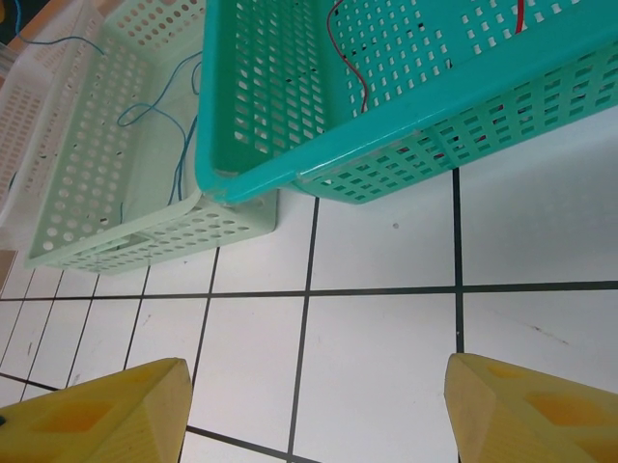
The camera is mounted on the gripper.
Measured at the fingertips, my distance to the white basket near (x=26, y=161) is 428 millimetres.
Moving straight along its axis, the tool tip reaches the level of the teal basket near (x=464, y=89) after 60 millimetres.
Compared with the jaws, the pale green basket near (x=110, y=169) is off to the left.
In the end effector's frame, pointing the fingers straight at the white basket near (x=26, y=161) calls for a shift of 293 millimetres left and 32 millimetres down.
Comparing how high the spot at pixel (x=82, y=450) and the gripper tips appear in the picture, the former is lower.
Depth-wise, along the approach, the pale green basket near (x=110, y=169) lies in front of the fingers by 369 millimetres.
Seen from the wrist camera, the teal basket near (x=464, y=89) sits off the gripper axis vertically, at 60 millimetres up.
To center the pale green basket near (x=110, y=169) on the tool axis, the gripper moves 239 millimetres left and 58 millimetres down.
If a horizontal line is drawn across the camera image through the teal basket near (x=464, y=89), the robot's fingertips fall below it.
